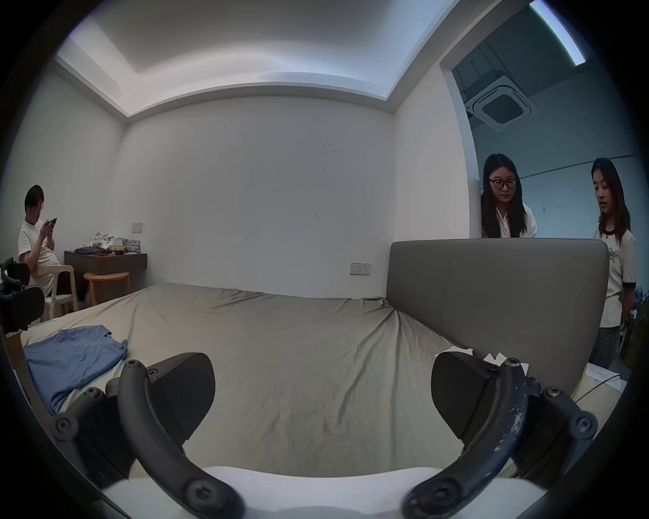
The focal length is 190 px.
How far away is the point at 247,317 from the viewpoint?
3.116ft

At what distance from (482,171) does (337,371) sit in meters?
1.23

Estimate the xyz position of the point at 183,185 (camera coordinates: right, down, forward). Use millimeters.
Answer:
(-1257, -666, 1325)

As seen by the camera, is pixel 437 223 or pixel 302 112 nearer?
pixel 437 223

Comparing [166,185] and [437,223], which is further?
[166,185]

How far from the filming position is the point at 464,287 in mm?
714

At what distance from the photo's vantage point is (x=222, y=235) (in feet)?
4.63

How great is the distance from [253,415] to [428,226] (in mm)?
1287

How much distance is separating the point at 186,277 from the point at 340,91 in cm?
217.1

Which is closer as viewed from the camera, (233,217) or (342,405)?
(342,405)

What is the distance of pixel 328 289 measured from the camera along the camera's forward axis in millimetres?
1546

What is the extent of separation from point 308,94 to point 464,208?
1.69 metres

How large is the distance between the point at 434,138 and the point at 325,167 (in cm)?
89.0

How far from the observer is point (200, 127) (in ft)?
4.26

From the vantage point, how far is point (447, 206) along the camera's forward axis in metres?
0.93

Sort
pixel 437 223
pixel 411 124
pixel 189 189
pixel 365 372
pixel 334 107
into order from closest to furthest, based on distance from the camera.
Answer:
1. pixel 365 372
2. pixel 437 223
3. pixel 411 124
4. pixel 189 189
5. pixel 334 107

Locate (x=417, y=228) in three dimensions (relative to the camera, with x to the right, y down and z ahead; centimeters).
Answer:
(65.6, -22.3, 124.6)

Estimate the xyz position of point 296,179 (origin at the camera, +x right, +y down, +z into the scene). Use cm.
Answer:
(-22.9, -65.7, 146.0)

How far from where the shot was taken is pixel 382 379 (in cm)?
52.4

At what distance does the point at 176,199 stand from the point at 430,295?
2086 millimetres

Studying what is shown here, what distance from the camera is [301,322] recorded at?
0.98 meters

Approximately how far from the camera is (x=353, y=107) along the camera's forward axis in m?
1.48

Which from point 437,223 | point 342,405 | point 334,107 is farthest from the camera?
point 334,107
